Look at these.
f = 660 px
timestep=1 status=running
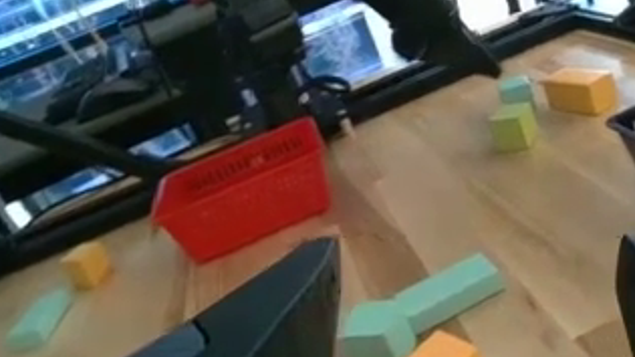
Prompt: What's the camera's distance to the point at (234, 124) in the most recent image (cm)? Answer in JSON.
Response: {"answer_cm": 87.4}

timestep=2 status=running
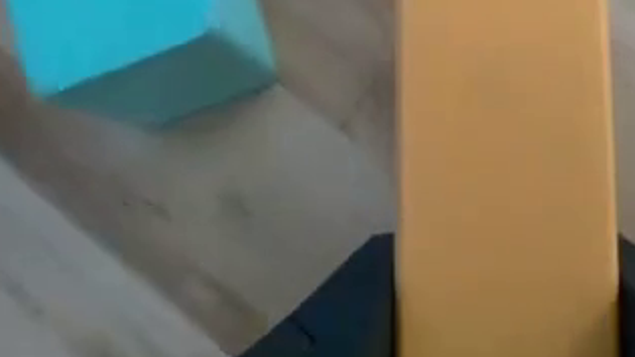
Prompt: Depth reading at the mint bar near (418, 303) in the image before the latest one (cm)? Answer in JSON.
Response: {"answer_cm": 39.0}

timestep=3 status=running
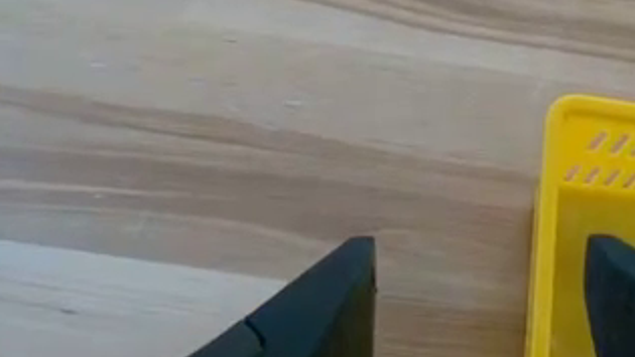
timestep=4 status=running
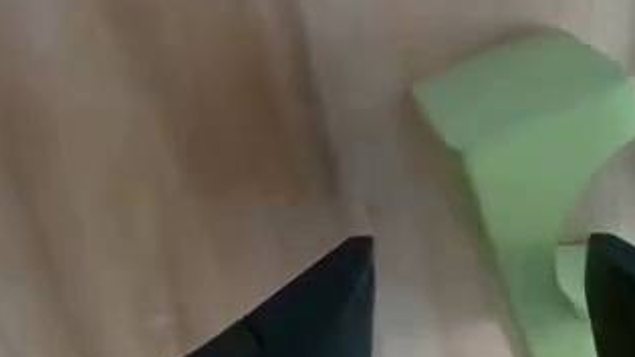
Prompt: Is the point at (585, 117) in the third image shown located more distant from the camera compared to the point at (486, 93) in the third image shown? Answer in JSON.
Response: {"answer": false}

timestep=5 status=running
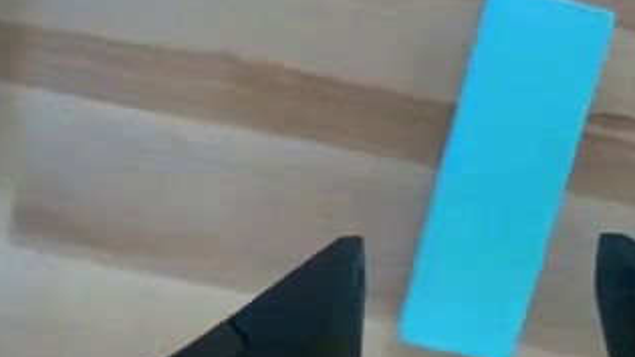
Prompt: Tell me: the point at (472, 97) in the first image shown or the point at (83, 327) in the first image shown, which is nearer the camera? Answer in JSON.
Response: {"answer": "point at (83, 327) in the first image shown"}

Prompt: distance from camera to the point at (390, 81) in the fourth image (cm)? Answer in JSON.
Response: {"answer_cm": 11.6}

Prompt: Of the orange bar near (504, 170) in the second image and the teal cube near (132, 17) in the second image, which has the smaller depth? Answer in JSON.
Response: {"answer": "orange bar"}

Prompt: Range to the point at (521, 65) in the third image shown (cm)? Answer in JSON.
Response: {"answer_cm": 24.4}

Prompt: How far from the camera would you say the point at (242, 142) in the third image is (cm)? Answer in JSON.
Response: {"answer_cm": 24.5}

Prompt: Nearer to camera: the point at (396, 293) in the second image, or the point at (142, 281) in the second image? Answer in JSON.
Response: {"answer": "point at (396, 293) in the second image"}

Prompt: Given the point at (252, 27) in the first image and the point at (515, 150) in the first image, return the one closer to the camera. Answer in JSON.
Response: {"answer": "point at (515, 150) in the first image"}

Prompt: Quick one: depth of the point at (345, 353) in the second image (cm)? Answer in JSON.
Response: {"answer_cm": 6.9}

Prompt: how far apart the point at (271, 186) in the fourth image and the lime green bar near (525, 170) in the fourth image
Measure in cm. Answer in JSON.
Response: {"answer_cm": 5.0}

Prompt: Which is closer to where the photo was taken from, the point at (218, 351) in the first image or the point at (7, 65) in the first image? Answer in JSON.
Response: {"answer": "point at (218, 351) in the first image"}

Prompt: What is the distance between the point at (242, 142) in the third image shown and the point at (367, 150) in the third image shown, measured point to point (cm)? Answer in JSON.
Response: {"answer_cm": 4.5}

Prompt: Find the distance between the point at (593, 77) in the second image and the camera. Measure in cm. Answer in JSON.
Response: {"answer_cm": 8.0}

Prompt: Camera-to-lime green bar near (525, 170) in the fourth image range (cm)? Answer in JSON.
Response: {"answer_cm": 9.0}

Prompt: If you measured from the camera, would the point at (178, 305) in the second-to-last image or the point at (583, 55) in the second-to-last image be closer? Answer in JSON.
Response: {"answer": "point at (583, 55) in the second-to-last image"}

